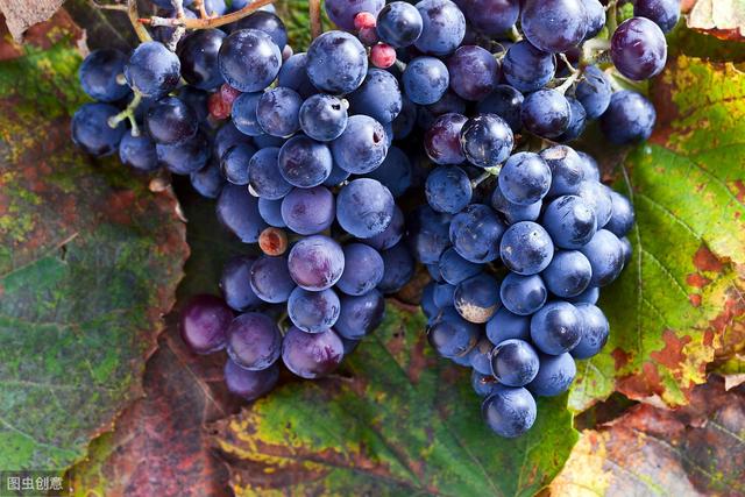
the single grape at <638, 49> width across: 1.7 centimeters.
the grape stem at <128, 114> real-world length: 1.2 centimeters.
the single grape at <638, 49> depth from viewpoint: 32.5 centimeters.
